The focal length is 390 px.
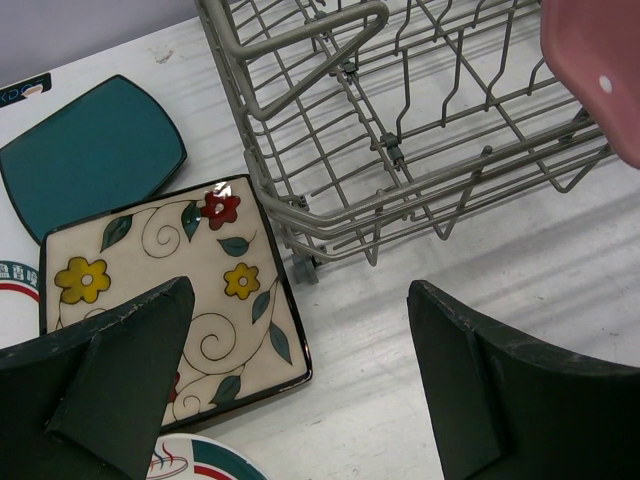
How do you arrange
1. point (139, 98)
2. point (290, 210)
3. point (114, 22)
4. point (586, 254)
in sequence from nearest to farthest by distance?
point (290, 210) → point (586, 254) → point (139, 98) → point (114, 22)

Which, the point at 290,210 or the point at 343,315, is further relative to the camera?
the point at 343,315

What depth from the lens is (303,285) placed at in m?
0.35

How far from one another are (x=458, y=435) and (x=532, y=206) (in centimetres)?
31.5

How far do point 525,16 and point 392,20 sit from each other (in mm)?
149

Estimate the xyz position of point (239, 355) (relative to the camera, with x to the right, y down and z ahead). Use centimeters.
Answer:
(-6.0, 9.1, 32.1)

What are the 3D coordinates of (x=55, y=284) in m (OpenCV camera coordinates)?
(-0.231, 0.037, 0.350)

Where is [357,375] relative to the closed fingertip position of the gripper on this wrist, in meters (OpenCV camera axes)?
(0.042, 0.089, 0.166)

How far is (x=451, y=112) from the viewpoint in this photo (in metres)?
0.40

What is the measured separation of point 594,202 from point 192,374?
0.38 metres

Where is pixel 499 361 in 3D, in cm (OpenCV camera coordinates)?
(3.6, 2.3, 7.5)

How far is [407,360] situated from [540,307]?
0.12 metres

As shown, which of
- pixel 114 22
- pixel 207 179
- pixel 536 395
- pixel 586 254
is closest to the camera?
pixel 536 395

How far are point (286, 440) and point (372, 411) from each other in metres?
0.07

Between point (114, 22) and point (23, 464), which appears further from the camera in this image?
point (114, 22)

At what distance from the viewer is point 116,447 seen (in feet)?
0.31

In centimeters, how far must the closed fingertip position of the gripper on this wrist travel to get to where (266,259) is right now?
20.6

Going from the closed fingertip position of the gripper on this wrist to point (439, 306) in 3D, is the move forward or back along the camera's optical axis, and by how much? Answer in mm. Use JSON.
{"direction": "back", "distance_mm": 38}

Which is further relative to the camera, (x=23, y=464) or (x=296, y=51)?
(x=296, y=51)

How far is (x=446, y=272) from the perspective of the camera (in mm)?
340

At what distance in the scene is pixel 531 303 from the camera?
1.052 ft

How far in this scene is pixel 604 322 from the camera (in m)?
0.31

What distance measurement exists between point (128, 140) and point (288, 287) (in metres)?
0.25

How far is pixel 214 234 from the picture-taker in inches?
14.54

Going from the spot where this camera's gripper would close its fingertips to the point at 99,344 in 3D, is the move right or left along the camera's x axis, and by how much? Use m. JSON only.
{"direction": "left", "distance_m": 0.042}

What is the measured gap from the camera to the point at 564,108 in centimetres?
38.9

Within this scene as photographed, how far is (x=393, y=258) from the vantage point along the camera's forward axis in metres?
0.35
